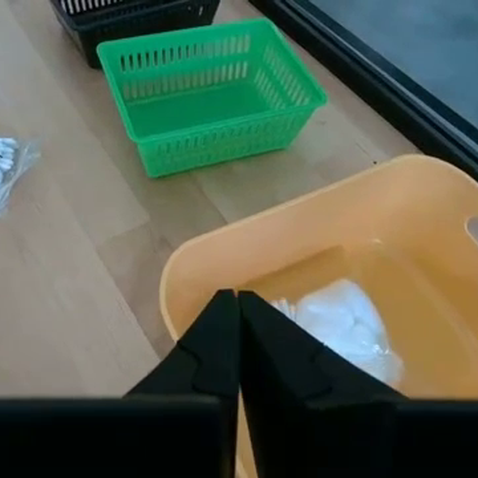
* **measured depth of the green tray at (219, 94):** 39.9 cm
* **Up/down (gripper camera) from the gripper's centerline to the green tray:** up
